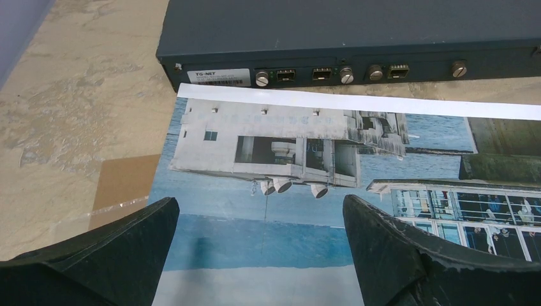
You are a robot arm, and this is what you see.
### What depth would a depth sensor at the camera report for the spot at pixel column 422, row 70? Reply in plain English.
The spot at pixel column 422, row 70 sits about 226 mm away.

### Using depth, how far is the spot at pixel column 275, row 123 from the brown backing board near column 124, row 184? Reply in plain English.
Around 119 mm.

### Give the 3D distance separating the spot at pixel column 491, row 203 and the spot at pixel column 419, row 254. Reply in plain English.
Approximately 151 mm.

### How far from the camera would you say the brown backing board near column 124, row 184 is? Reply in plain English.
I'd estimate 196 mm.

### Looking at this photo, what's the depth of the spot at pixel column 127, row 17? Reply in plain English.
Estimated at 296 mm.

